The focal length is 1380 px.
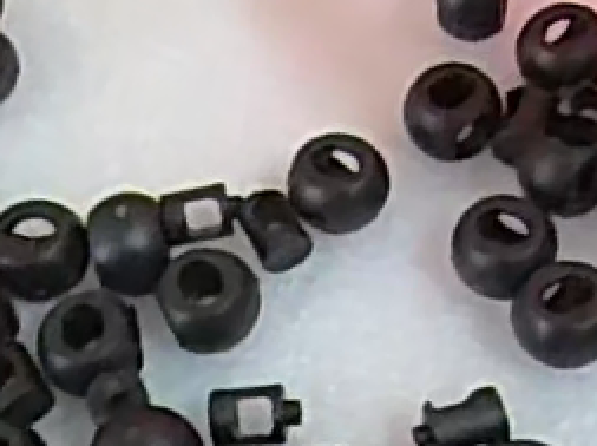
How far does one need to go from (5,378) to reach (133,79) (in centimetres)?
7.5

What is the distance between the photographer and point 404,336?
0.239 metres

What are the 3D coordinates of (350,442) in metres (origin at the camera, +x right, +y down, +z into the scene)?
(0.008, 0.036, 0.225)

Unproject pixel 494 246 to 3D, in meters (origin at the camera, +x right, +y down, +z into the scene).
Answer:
(0.034, 0.004, 0.236)

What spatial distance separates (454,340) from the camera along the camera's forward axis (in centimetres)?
23.7

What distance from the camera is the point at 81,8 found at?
0.296m

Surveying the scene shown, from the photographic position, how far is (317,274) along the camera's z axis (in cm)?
24.9

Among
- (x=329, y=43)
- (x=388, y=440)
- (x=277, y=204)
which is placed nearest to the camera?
(x=388, y=440)

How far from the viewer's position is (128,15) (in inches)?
11.55

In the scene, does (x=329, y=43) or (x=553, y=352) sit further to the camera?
(x=329, y=43)

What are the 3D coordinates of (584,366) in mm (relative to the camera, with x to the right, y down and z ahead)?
(48, 24, 230)

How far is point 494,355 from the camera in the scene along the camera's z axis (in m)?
0.234

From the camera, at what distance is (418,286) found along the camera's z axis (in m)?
0.244

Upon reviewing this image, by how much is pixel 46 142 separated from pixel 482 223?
3.60 inches

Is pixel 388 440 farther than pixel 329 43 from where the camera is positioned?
No

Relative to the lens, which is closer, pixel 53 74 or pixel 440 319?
pixel 440 319

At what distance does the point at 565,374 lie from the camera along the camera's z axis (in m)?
0.229

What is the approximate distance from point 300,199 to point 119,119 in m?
0.049

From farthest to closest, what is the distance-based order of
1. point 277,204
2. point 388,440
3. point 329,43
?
point 329,43 → point 277,204 → point 388,440

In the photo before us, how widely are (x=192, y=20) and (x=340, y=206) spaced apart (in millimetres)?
65

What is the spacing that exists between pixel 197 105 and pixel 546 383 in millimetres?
93

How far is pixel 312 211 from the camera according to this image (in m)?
0.248
